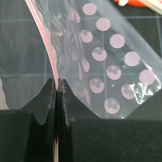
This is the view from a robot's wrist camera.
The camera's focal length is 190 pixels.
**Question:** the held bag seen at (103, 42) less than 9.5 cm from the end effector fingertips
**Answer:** no

